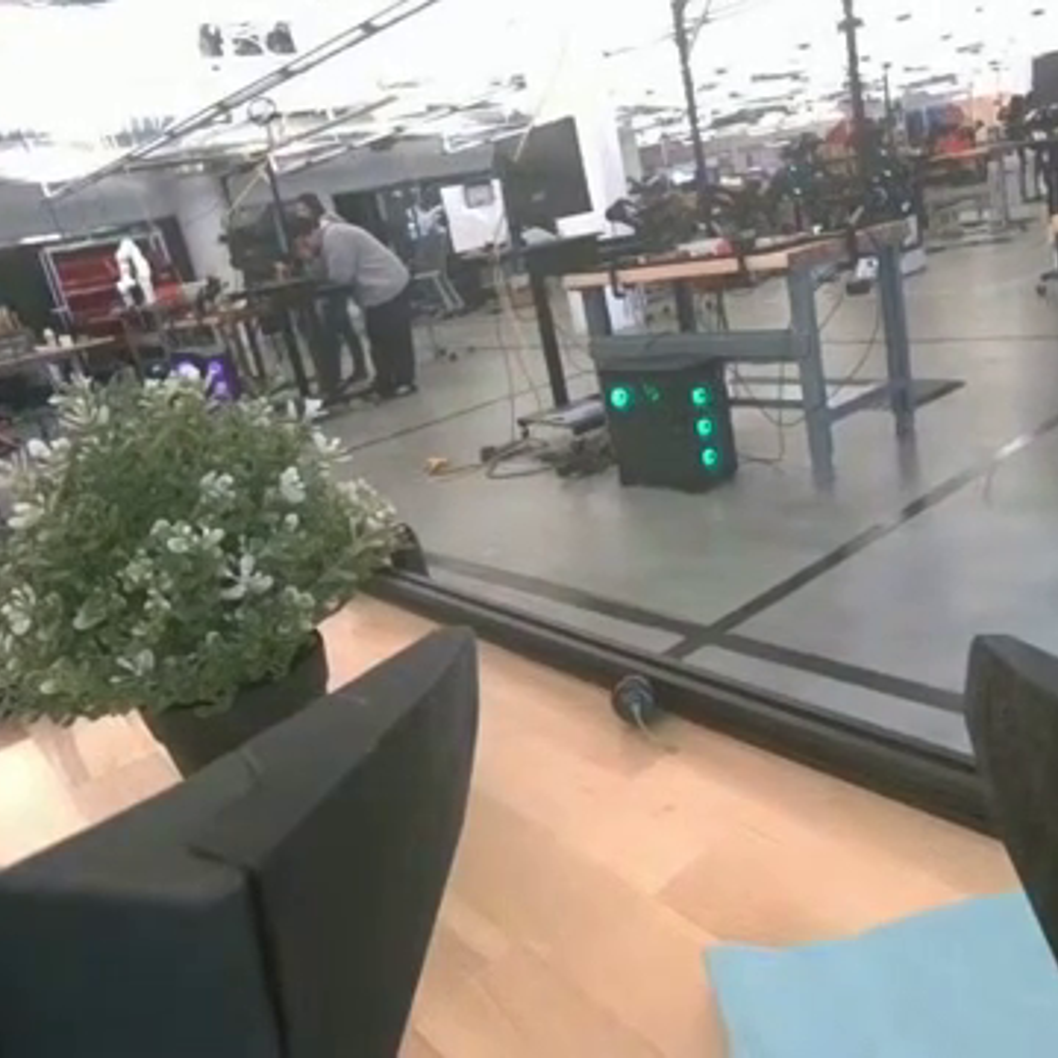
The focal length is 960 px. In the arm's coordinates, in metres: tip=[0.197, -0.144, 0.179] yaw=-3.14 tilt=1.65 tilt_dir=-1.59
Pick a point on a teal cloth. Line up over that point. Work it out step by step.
Teal cloth: pixel (936, 985)
Going straight down, the gripper lands: below the picture
Error right in the picture: about 0.046 m
Error up in the picture: about 0.139 m
Picture right, in the arm's axes = (cos(yaw), sin(yaw)) = (cos(-3.14), sin(-3.14)) = (-1.000, -0.002)
Picture up, in the arm's axes = (-sin(yaw), cos(yaw)) = (0.002, -1.000)
Move = error right * picture right + error up * picture up = 0.046 * (-1.000, -0.002) + 0.139 * (0.002, -1.000) = (-0.046, -0.139) m
New position = tip + move = (0.197, -0.144) + (-0.046, -0.139) = (0.151, -0.283) m
Distance to move = sqrt((-0.046)^2 + (-0.139)^2) = 0.146 m
Lined up before the move (within 0.02 m)? 0.146 >= 0.02, so no
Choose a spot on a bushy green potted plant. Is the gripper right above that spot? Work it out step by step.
Bushy green potted plant: pixel (192, 539)
Going straight down, the gripper lands: below the picture
Error right in the picture: about -0.193 m
Error up in the picture: about 0.252 m
Picture right, in the arm's axes = (cos(yaw), sin(yaw)) = (cos(-3.14), sin(-3.14)) = (-1.000, -0.002)
Picture up, in the arm's axes = (-sin(yaw), cos(yaw)) = (0.002, -1.000)
Move = error right * picture right + error up * picture up = -0.193 * (-1.000, -0.002) + 0.252 * (0.002, -1.000) = (0.194, -0.252) m
New position = tip + move = (0.197, -0.144) + (0.194, -0.252) = (0.391, -0.396) m
Distance to move = sqrt(0.194^2 + (-0.252)^2) = 0.318 m
Lined up (within 0.02 m)? 0.318 >= 0.02, so no
